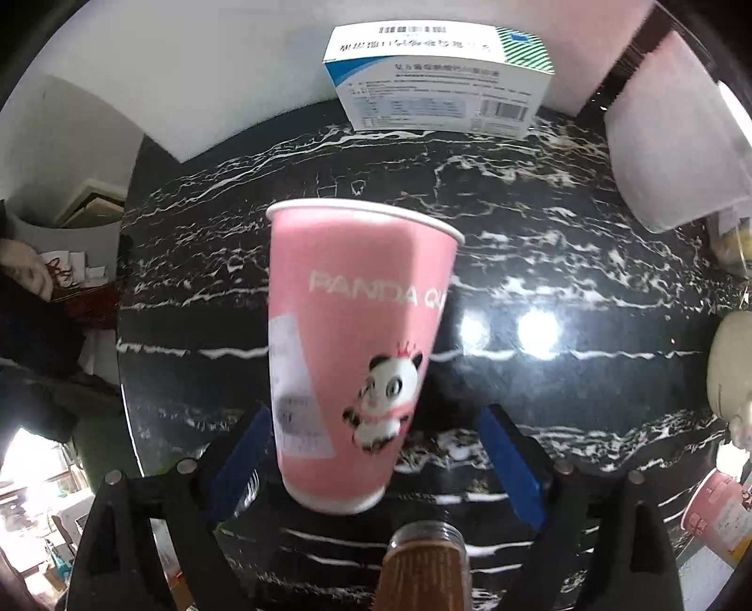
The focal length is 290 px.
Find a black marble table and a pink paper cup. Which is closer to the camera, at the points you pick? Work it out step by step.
Black marble table: at (564, 262), depth ≈ 14.9 cm
Pink paper cup: at (356, 329), depth ≈ 9.4 cm
Comparison: 9.4 < 14.9
Closer: pink paper cup
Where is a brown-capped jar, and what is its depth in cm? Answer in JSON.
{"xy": [425, 564], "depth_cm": 12.2}
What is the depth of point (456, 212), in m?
0.16
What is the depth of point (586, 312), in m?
0.15
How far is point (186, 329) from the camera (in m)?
0.20
